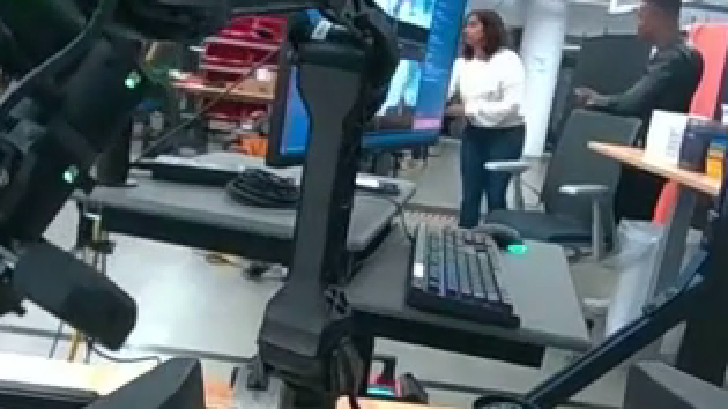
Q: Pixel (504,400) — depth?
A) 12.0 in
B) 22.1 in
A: B
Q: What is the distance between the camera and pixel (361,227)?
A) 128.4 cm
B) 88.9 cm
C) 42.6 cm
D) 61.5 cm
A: A
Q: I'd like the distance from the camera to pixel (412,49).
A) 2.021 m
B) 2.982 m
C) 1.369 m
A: C
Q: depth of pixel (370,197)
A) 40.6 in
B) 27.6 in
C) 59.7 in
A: C
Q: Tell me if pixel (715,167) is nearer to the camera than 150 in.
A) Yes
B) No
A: A
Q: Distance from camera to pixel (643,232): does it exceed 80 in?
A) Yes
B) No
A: A
